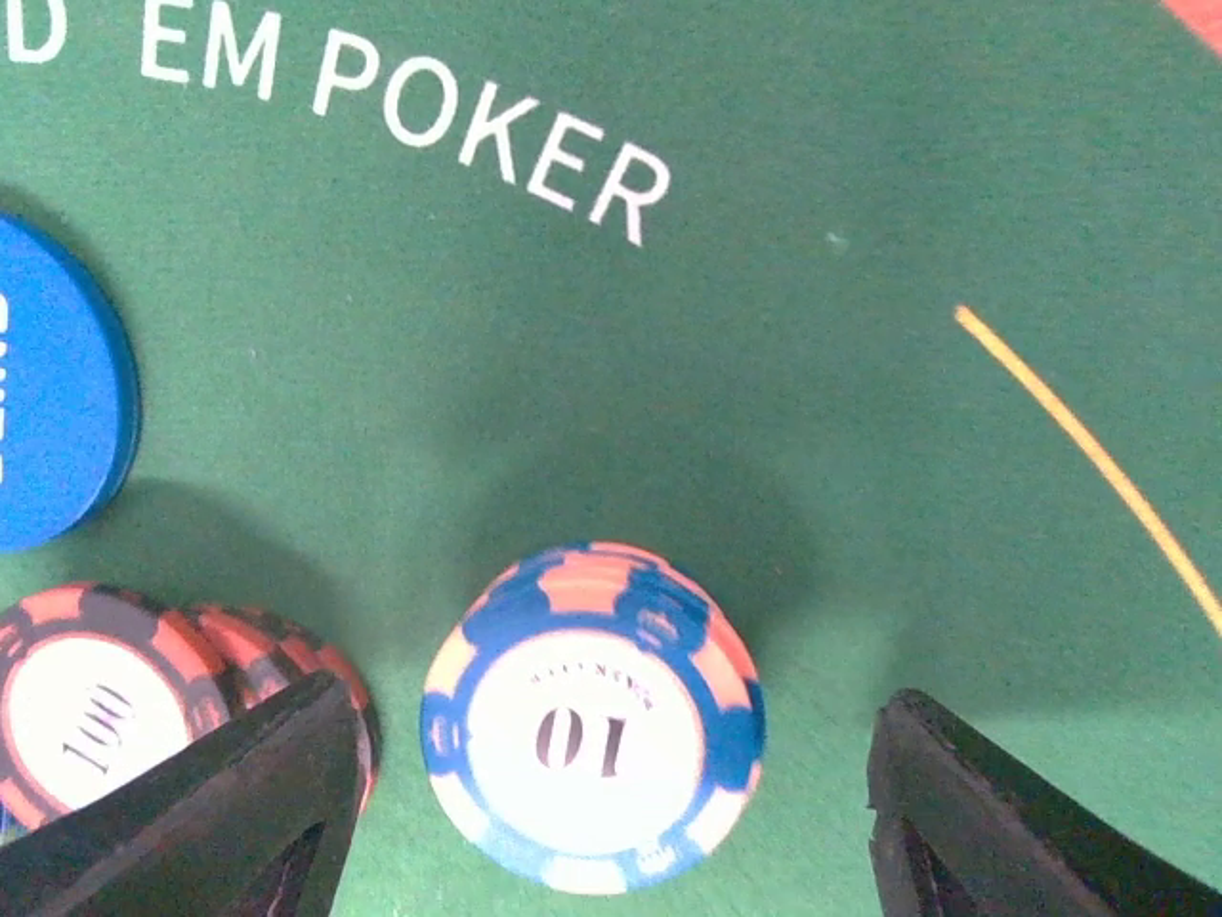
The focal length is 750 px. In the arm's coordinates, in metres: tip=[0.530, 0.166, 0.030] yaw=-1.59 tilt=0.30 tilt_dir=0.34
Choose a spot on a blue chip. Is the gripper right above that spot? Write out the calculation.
Blue chip: at (69, 392)
Going straight down, the gripper lands at: (620, 722)
Gap right in the picture ≈ -0.075 m
Gap up in the picture ≈ 0.041 m
Picture right, in the arm's axes = (cos(yaw), sin(yaw)) = (cos(-1.59), sin(-1.59)) = (-0.019, -1.000)
Picture up, in the arm's axes = (-sin(yaw), cos(yaw)) = (1.000, -0.019)
Move = gap right × picture right + gap up × picture up = -0.075 × (-0.019, -1.000) + 0.041 × (1.000, -0.019) = (0.042, 0.074) m
New position = tip + move = (0.530, 0.166) + (0.042, 0.074) = (0.572, 0.240) m
Length of the move = √(0.042² + 0.074²) = 0.085 m
Lined up (within 0.02 m)? 0.085 ≥ 0.02, so no
